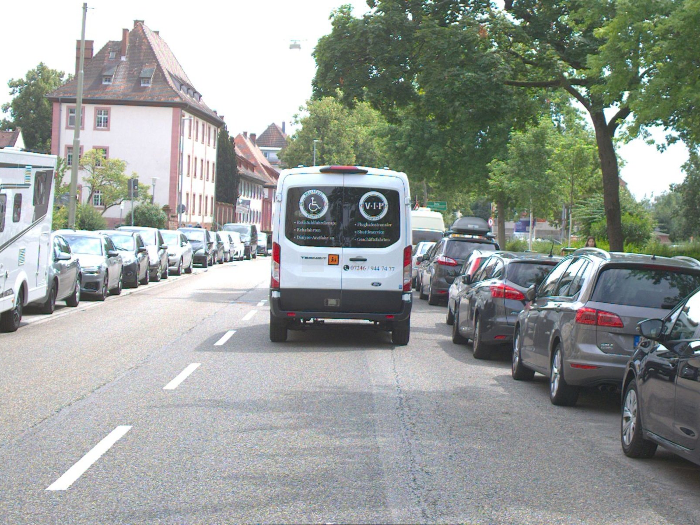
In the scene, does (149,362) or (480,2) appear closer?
(149,362)

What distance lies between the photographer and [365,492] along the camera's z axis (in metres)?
8.94

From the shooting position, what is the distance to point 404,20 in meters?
36.6

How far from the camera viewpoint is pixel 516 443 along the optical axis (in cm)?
1154

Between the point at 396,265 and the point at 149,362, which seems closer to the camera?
the point at 149,362

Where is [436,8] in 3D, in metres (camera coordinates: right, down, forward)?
(2.44, -7.13, 42.34)

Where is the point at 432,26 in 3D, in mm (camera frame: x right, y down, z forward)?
(2125, -6006, 38406)

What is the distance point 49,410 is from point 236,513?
204 inches

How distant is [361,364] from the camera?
1799cm

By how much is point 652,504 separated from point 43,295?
1586cm

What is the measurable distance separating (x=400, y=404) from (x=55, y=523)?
6.07 meters

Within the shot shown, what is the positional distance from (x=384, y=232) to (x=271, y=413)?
737cm

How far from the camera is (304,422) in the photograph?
485 inches

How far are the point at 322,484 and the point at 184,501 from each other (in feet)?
3.33

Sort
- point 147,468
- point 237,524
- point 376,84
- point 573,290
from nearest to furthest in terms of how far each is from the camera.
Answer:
1. point 237,524
2. point 147,468
3. point 573,290
4. point 376,84

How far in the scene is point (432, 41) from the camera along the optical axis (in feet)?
135

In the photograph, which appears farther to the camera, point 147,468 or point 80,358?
point 80,358

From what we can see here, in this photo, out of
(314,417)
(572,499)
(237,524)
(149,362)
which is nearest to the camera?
(237,524)

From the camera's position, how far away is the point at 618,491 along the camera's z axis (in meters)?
9.70

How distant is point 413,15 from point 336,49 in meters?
2.60

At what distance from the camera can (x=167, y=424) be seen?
12.2 meters

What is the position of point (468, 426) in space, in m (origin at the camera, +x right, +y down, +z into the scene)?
(0.99, 1.36, 12.52)

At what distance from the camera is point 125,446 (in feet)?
35.7
